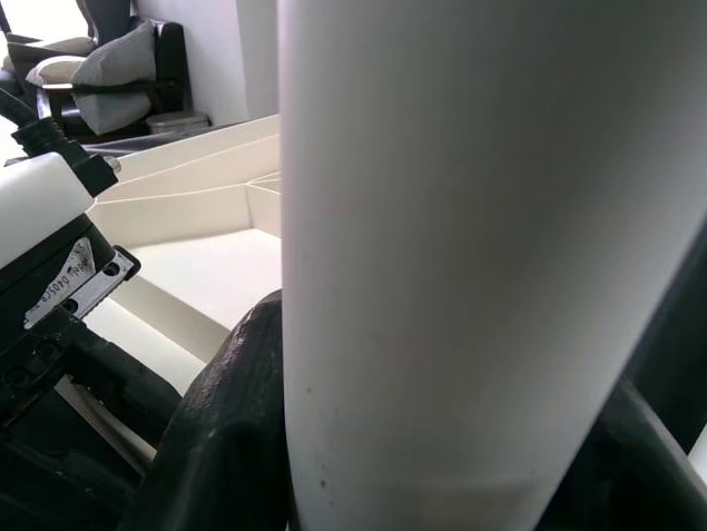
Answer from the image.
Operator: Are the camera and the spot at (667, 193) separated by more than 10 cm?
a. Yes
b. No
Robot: b
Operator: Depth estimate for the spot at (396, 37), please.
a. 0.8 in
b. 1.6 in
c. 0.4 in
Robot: b
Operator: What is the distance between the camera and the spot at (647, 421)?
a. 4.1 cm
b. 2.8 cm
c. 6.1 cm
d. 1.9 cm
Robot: c
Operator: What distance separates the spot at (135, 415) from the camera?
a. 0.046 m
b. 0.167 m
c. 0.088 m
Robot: b
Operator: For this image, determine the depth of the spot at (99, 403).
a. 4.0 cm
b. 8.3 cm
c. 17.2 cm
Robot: c
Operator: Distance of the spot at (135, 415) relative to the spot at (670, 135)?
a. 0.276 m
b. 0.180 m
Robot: b
